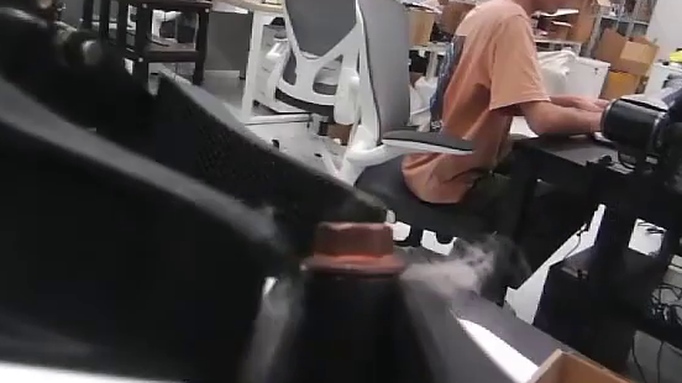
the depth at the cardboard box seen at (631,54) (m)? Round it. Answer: 5.88 m
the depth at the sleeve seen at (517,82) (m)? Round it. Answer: 1.56 m
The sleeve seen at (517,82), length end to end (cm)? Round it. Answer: 22 cm
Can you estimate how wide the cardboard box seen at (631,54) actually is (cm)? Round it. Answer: 30 cm
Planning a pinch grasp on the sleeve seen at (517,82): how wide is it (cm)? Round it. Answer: 12 cm
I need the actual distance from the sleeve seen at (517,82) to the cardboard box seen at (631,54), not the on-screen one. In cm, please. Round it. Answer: 493 cm
